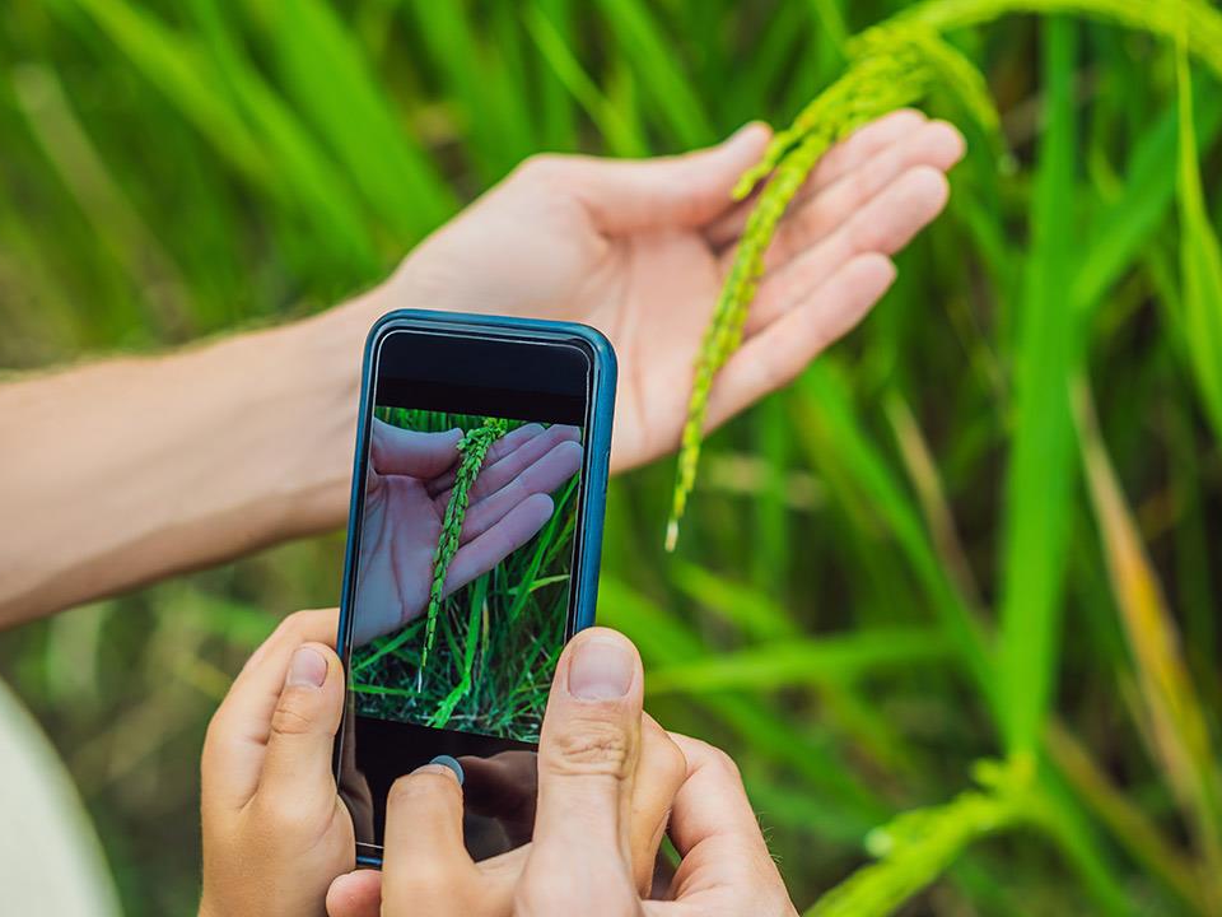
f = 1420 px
Q: Between point <970, 292> and the smartphone at <467, 555>, what's the distance, in centimetres?
A: 29
Q: Looking at this photo, what's the depth of point <533, 135>, in centimetres?
A: 58
Q: Which is nearer to the camera, would you say: point <245, 492> or point <516, 690>?
A: point <516, 690>
Q: For the smartphone at <467, 555> and point <970, 292>, whose distance to the camera is larger?
A: point <970, 292>
Q: In three-dimensional space, how far apart are point <533, 135> and point <516, 690>, in centimetres?
A: 30
